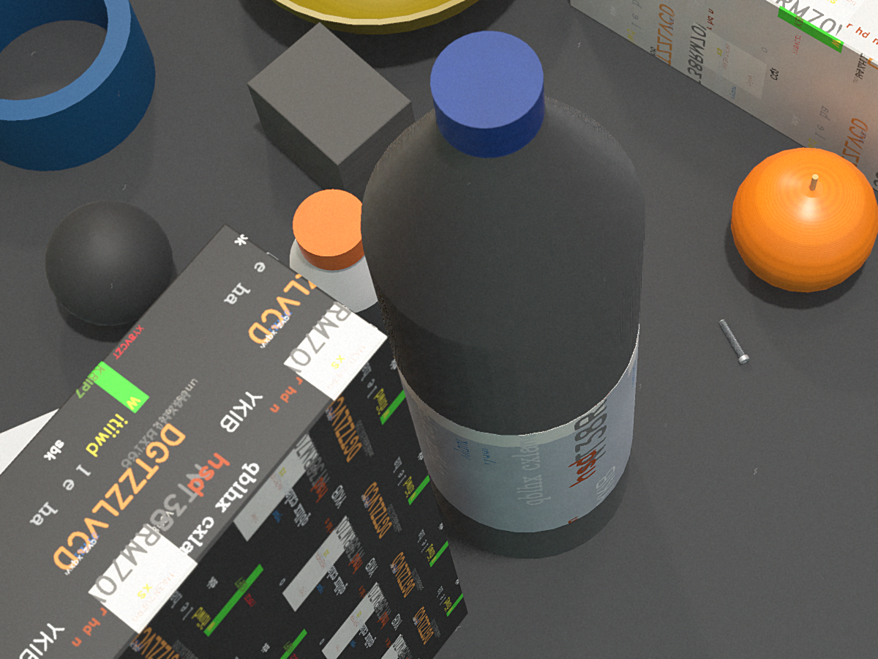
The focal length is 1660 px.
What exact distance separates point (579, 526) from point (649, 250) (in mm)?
146

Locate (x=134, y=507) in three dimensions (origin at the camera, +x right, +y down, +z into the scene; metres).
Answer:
(-0.076, 0.045, 0.414)

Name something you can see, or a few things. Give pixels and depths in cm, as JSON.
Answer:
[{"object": "block", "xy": [329, 110], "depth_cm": 74.7}, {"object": "bottle", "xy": [511, 299], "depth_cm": 48.2}]

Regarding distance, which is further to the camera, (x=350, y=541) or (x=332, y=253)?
(x=332, y=253)

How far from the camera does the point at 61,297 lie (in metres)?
0.733

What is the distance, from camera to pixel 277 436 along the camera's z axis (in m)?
0.419

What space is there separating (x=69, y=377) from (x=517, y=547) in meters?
0.224

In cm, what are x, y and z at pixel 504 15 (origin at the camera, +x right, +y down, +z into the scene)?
(3.2, -15.4, 81.6)

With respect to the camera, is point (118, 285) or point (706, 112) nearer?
point (118, 285)

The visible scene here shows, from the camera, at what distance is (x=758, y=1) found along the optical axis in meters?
0.703

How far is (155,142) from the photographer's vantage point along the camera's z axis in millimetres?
804

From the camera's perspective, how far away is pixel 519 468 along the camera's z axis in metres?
0.597

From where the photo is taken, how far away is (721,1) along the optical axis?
28.43 inches

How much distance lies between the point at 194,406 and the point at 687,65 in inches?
16.88

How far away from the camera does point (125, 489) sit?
16.39 inches

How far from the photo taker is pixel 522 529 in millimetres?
665

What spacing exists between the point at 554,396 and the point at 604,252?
67 mm

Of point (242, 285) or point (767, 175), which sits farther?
point (767, 175)
